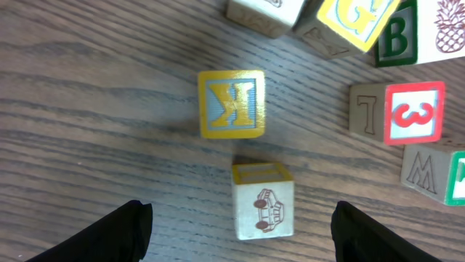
In the camera image, is the yellow-rimmed cube seen at (231,89) up or down from the pale picture cube seen at (267,15)?
down
Based on the photo, is the yellow-rimmed cube seen at (231,89) narrow enough to grip with fingers that open to 0.5 in? Reply YES or NO.
NO
